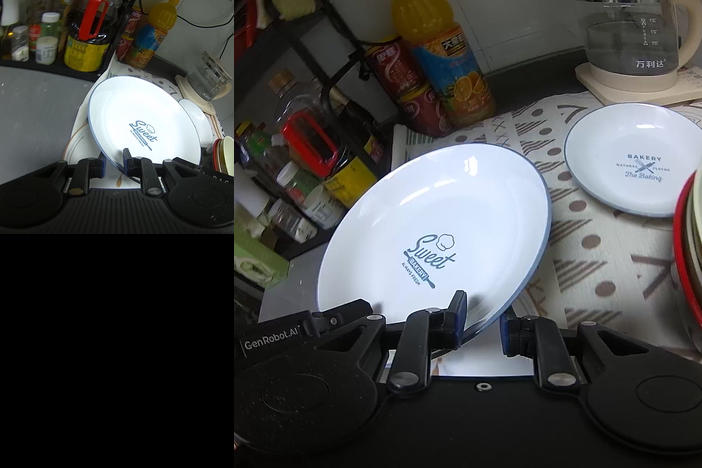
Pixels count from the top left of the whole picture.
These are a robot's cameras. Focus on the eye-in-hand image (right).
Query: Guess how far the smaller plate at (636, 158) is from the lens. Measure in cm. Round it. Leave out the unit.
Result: 25
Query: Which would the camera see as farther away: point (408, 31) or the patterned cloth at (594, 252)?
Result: point (408, 31)
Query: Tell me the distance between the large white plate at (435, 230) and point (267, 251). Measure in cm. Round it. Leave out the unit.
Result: 42
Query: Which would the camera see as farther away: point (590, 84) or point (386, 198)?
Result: point (590, 84)
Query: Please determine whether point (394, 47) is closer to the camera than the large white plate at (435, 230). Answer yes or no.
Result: No.
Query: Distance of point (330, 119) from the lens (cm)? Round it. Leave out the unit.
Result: 25
